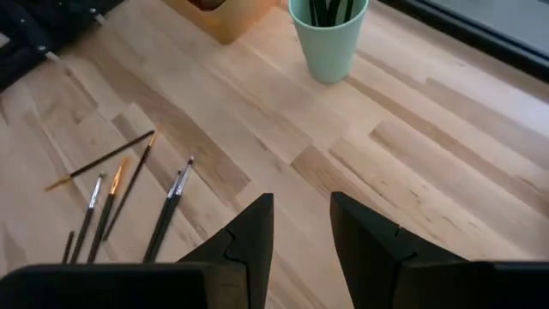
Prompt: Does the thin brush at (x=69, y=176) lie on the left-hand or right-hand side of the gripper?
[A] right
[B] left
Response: B

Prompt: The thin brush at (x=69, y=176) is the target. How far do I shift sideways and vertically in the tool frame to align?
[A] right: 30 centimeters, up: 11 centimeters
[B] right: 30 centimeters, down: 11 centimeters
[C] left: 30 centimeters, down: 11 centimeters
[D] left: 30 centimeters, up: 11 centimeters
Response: C

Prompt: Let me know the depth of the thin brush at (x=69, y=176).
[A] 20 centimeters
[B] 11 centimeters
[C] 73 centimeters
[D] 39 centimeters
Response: D

